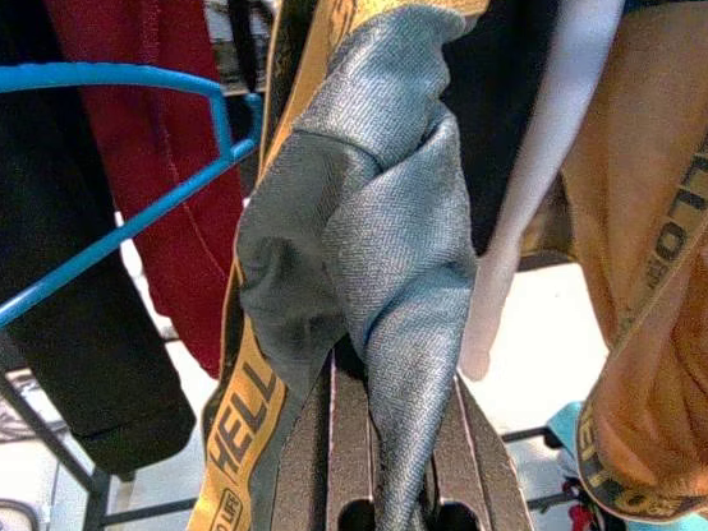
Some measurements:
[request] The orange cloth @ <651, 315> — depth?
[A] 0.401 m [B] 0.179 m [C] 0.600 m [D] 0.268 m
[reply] D
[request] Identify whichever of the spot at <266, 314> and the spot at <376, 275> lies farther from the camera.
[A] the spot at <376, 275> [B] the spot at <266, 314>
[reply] B
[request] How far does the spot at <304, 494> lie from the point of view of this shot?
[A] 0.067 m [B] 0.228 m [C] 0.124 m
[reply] A
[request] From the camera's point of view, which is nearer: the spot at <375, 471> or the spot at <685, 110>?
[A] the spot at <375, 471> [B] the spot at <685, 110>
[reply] A
